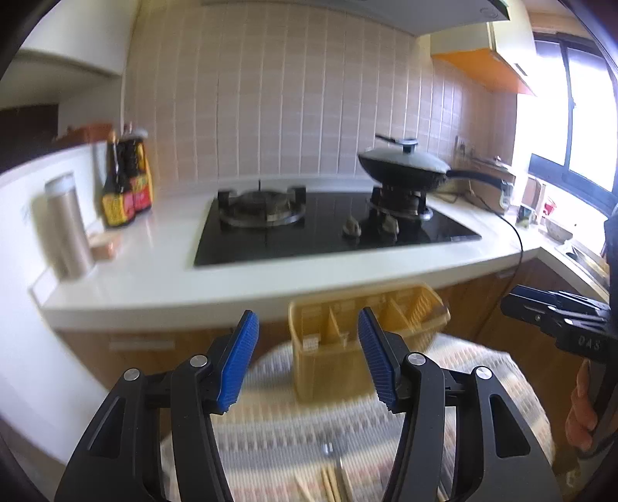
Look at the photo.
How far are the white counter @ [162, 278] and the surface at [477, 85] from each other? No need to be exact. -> ~1.58 m
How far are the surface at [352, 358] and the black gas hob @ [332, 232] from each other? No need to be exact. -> ~0.32 m
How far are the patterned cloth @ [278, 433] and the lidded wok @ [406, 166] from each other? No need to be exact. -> ~0.61 m
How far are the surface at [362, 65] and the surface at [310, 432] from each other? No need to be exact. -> ~1.08 m
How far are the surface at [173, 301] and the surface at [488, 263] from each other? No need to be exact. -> ~0.66 m
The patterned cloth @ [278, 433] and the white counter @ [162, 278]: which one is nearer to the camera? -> The patterned cloth
